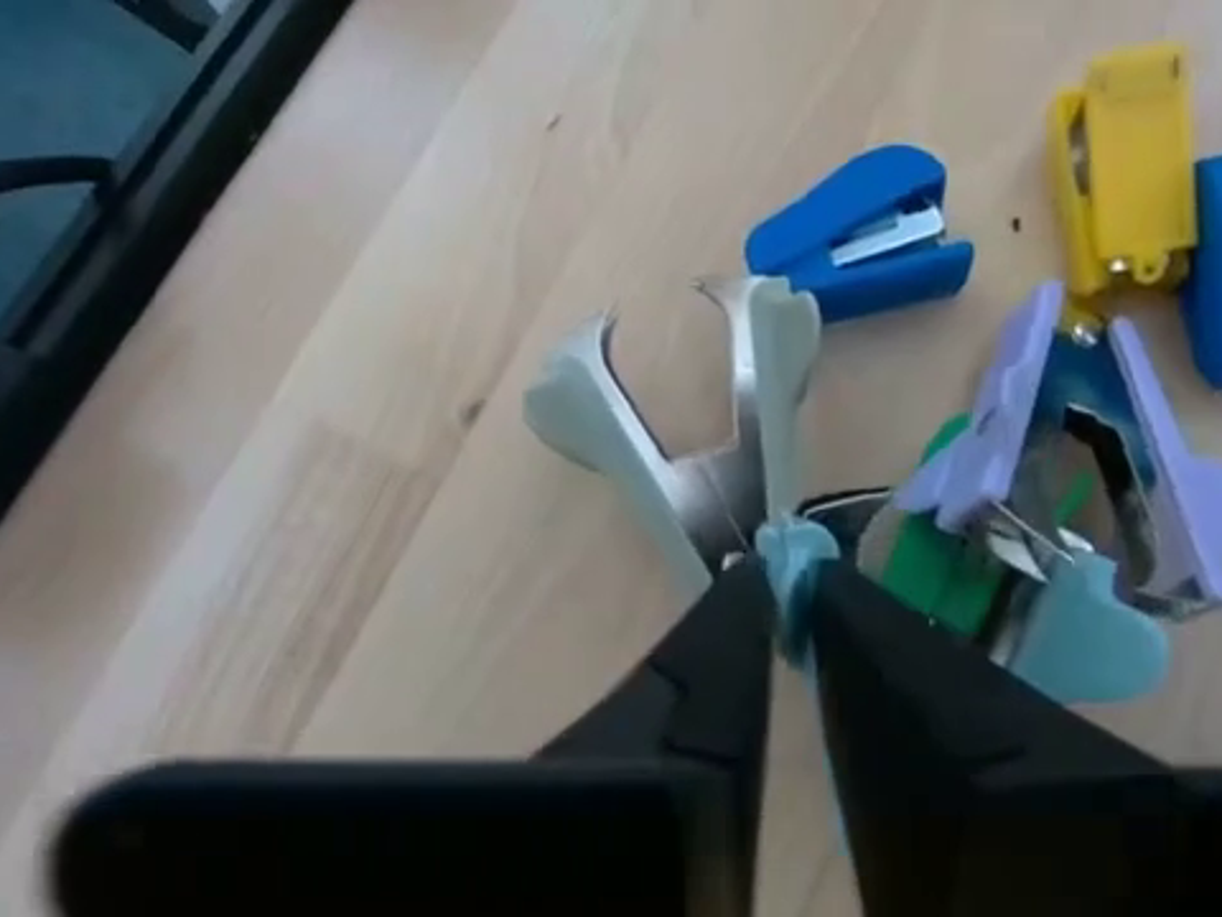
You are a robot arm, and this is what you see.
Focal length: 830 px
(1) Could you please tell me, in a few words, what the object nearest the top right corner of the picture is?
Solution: A small yellow stapler
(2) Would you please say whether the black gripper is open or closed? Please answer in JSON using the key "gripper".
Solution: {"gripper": "closed"}
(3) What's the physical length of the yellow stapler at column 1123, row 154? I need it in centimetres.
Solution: 3.8 centimeters
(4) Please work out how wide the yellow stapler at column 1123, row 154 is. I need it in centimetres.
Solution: 2.5 centimeters
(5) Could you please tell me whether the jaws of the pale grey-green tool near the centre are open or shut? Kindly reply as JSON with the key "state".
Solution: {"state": "open"}
